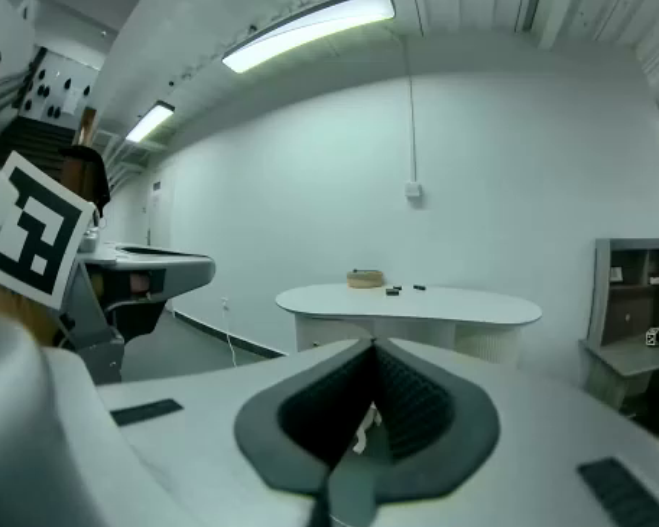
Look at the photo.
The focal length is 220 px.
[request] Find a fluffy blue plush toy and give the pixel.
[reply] fluffy blue plush toy not found
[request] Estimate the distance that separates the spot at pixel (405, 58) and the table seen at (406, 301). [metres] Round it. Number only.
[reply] 1.8
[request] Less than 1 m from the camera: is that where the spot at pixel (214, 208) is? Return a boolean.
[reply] false
